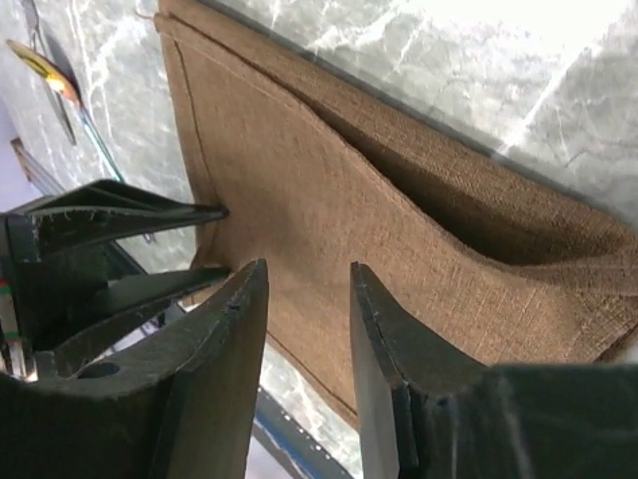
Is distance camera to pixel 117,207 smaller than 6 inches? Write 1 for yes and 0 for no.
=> 0
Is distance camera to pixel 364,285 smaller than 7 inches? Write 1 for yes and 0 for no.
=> 1
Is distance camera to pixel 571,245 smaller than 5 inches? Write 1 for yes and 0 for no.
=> 0
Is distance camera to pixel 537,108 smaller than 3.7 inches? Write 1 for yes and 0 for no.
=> 0
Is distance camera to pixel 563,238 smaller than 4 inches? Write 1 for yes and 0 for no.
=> 0
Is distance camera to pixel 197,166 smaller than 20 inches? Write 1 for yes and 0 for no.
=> 1
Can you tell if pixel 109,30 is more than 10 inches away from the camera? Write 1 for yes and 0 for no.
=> 1
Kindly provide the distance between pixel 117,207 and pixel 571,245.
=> Approximately 9.6 inches
